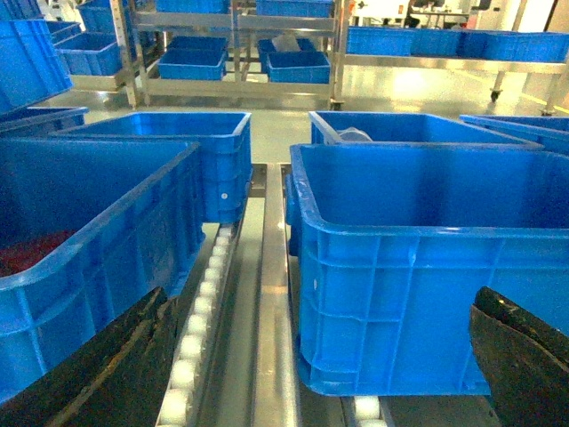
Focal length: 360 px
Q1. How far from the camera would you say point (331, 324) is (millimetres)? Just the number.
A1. 290

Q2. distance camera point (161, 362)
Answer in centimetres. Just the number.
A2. 8.9

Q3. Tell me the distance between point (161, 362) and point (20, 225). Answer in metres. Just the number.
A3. 0.671

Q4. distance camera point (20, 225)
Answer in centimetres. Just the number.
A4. 60.5

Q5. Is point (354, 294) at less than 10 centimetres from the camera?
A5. no

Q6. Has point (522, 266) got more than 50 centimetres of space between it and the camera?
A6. no

